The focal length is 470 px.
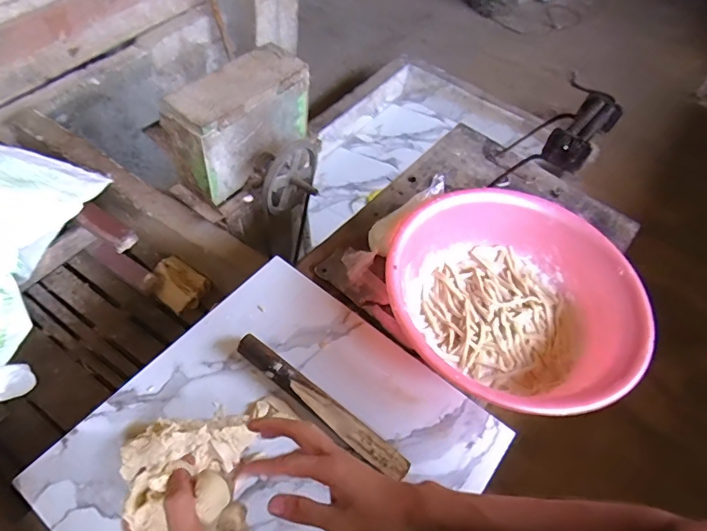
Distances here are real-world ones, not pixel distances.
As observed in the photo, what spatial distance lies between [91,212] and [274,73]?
523mm

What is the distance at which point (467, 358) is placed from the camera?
77.1 centimetres

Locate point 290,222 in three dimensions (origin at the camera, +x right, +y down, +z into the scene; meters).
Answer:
(-0.181, -0.122, 1.343)

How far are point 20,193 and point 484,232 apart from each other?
947 millimetres

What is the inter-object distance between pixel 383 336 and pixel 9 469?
0.84 m

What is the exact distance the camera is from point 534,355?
78.4 centimetres

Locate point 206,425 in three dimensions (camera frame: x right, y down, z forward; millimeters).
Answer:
(-200, 217, 636)

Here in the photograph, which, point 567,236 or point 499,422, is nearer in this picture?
point 499,422

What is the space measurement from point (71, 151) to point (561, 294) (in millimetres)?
1266

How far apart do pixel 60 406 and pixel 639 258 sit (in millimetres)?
2175

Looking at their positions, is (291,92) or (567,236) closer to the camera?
(567,236)

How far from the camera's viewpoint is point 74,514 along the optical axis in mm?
599

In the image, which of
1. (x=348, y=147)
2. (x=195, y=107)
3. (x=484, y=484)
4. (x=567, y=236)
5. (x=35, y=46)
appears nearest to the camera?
(x=484, y=484)

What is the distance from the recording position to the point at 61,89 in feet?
4.85

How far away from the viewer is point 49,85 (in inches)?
58.37

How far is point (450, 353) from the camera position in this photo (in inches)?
30.45

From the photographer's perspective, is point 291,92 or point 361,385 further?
point 291,92

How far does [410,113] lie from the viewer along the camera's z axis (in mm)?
2575

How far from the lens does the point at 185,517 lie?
0.37 m

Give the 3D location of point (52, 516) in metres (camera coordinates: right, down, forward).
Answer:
(-0.382, 0.319, 0.594)

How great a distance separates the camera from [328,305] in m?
0.81

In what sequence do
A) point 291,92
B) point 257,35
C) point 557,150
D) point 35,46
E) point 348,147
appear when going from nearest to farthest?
point 557,150
point 291,92
point 35,46
point 257,35
point 348,147

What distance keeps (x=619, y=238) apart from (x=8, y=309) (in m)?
1.25
